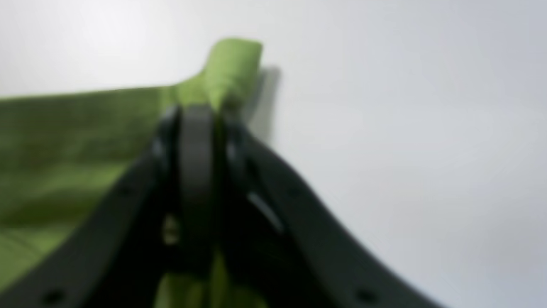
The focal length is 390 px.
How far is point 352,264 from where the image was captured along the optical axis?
66mm

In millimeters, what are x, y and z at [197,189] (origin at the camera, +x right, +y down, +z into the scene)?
(-18, 9, 92)

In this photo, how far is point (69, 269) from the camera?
59 mm

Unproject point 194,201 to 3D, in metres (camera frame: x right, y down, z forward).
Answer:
(-0.019, 0.012, 0.092)

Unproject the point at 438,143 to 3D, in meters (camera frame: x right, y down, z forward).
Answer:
(0.050, -0.003, 0.130)

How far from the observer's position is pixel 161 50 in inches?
5.20

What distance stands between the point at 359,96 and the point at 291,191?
59mm

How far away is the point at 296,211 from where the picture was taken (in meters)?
0.08

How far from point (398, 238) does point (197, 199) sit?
6.7 centimetres

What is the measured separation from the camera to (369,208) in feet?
0.42

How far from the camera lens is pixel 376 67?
0.432ft

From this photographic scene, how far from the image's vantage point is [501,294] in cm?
12.3

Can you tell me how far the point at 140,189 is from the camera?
3.19 inches

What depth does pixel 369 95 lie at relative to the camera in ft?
0.43

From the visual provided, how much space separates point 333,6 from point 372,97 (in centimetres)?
3.3
